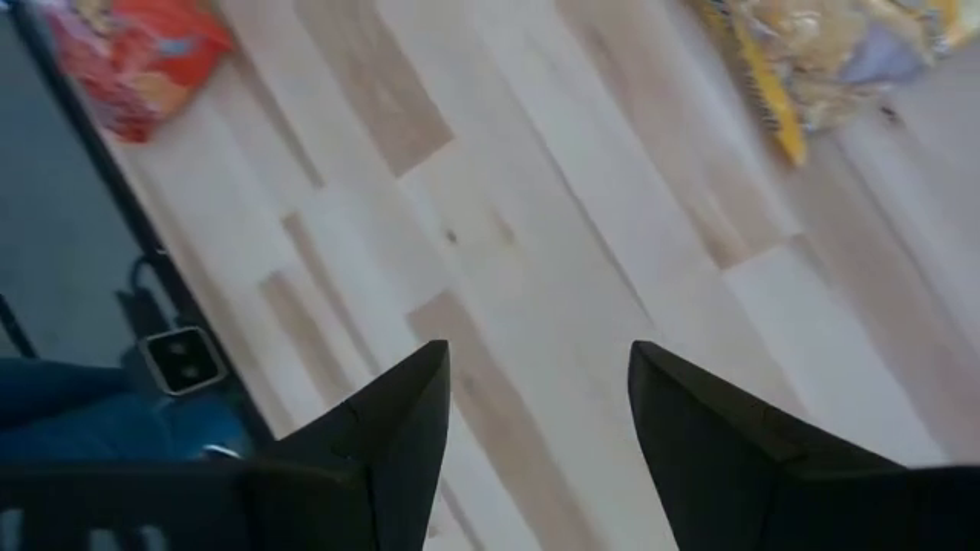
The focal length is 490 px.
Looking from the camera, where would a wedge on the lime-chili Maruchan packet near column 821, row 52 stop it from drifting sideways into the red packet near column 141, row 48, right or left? left
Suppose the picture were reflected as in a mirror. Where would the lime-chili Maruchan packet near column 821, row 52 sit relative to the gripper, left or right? left
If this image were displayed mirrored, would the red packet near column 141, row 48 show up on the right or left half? right
